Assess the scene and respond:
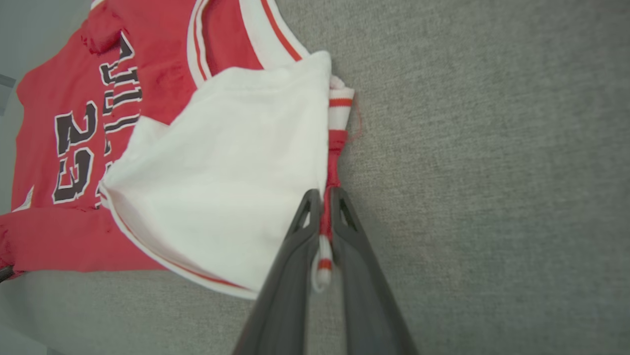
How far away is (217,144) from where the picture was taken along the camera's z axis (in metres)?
0.125

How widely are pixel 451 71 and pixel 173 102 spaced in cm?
15.5

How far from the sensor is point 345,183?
0.362 ft

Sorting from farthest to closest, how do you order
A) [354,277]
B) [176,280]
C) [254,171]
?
[176,280] > [254,171] > [354,277]

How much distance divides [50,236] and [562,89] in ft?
1.190

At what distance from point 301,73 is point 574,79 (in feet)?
0.336

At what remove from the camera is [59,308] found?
235 millimetres

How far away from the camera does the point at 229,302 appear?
0.445 ft

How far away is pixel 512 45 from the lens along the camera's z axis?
8.8 cm

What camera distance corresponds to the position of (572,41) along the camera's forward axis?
0.265ft

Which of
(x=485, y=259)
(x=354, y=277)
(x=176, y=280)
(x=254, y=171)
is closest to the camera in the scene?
(x=354, y=277)

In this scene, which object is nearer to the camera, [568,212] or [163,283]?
[568,212]

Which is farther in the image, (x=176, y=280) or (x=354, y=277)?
(x=176, y=280)

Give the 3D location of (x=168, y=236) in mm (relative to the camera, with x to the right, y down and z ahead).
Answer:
(-78, 31, 130)

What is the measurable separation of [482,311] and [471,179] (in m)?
0.048

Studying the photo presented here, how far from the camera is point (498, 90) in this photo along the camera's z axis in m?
0.089

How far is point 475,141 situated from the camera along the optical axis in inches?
3.58

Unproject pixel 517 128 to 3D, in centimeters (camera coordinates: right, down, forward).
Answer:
(7.2, -1.7, 8.6)

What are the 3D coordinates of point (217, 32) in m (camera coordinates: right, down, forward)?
(-0.059, -0.088, 0.147)

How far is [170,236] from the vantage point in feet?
0.426

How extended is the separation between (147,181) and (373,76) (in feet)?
0.426

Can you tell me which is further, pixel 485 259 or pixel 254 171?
pixel 254 171

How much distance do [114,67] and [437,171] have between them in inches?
9.90
